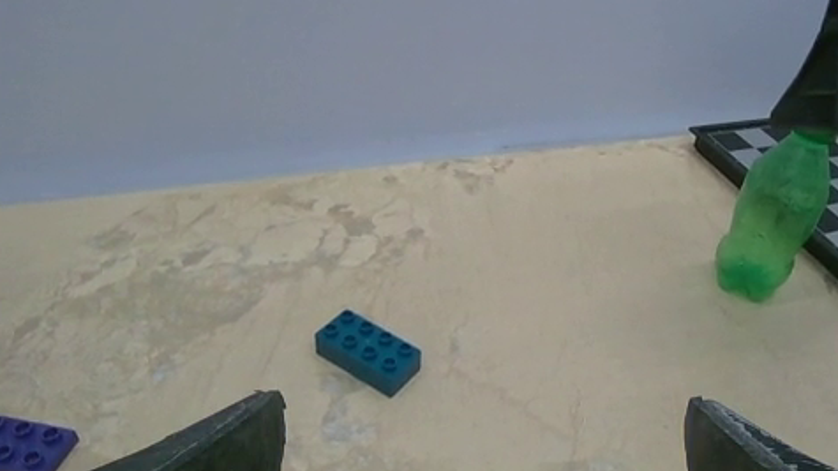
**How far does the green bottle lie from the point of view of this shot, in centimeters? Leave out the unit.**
49.5

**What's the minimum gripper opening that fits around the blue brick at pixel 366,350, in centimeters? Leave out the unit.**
3.5

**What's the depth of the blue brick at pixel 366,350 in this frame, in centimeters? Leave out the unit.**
44.0

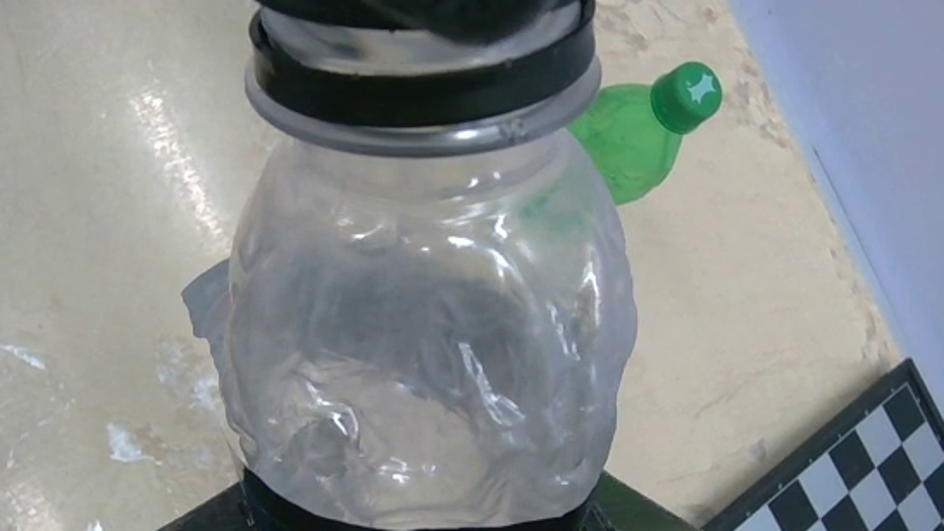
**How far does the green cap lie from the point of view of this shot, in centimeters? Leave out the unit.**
32.9

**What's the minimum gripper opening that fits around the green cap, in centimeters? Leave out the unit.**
3.4

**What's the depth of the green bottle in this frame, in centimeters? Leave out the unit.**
35.7

